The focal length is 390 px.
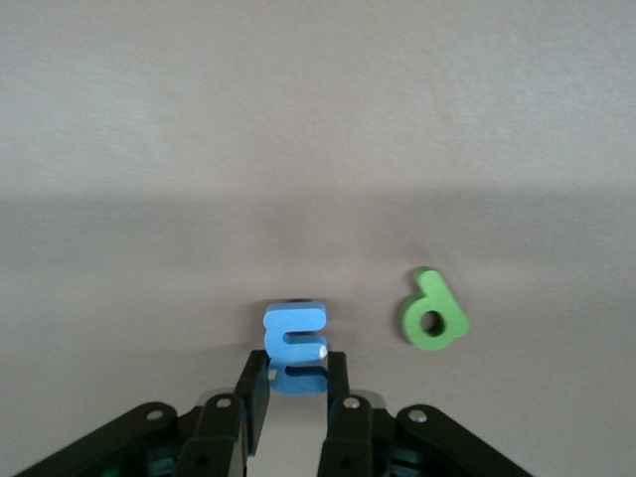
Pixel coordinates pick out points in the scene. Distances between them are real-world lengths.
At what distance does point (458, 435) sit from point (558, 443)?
4.50 inches

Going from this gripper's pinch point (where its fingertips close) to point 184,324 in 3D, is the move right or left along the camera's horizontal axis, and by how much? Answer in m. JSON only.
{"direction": "left", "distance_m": 0.048}

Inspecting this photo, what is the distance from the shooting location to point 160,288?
16.1cm

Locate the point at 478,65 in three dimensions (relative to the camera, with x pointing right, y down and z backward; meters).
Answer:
(0.060, -0.068, -0.146)

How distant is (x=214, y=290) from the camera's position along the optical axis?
6.34 inches

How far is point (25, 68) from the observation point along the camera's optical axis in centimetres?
14.4

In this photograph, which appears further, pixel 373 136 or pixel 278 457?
pixel 278 457

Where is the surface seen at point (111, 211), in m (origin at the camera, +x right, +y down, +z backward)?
(-0.084, -0.013, -0.154)

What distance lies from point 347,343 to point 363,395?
0.03m

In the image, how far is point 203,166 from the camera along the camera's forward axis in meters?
0.15

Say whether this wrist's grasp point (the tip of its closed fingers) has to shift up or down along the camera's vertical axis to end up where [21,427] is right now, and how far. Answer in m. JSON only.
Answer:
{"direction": "down", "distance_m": 0.021}

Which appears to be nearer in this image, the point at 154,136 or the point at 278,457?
the point at 154,136

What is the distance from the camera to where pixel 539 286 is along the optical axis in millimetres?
163

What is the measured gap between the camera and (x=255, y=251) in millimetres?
158

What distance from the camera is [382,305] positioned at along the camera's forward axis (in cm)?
16.4

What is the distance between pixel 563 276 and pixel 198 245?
154 millimetres

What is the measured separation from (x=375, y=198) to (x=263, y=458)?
0.13 m

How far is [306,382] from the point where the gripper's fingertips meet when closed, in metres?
0.01

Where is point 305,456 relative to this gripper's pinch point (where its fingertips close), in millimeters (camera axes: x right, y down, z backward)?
(3, 36, -12)

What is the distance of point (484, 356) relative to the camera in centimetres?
16.9

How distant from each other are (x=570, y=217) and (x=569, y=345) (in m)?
0.06

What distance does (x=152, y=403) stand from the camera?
11.3 centimetres

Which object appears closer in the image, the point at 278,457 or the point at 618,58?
the point at 618,58

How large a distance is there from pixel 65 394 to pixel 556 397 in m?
0.22

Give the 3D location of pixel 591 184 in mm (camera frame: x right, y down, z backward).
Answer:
(110, -24, -155)
